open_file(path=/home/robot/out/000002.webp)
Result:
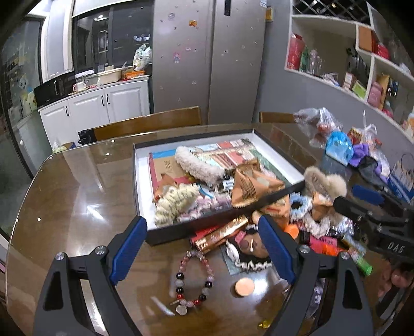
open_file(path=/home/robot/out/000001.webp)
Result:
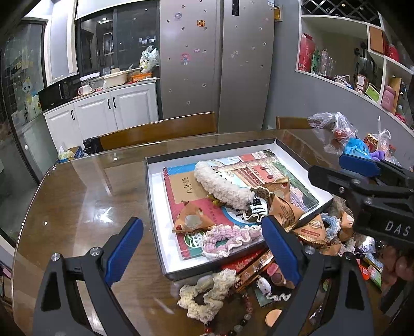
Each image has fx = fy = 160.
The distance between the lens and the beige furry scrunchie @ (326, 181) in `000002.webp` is 0.224 meters.
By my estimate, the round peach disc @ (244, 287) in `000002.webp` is 0.151 meters from the camera.
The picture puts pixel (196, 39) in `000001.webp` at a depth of 0.794 meters.
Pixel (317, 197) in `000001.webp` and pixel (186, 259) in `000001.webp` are 0.262 meters apart.
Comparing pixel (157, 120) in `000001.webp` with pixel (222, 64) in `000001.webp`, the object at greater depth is pixel (157, 120) in `000001.webp`.
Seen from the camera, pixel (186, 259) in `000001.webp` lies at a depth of 0.180 meters.
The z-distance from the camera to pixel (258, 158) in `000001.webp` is 0.348 meters.
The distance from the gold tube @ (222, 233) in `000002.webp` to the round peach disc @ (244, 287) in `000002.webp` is 0.079 meters.
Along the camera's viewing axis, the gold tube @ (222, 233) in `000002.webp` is 0.196 meters out.
